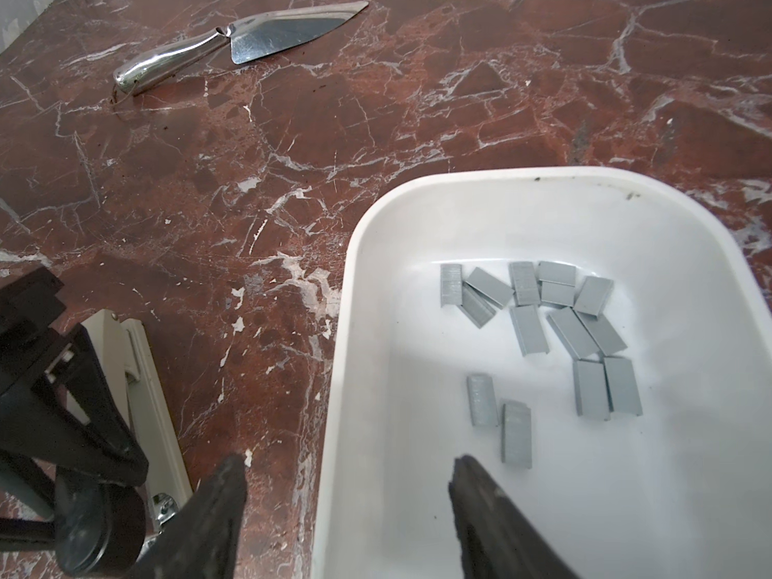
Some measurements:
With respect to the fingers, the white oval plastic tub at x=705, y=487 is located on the right.
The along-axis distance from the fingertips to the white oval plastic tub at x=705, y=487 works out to 3 cm.
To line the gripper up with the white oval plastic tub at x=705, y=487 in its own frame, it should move 16 cm to the right and 6 cm down.
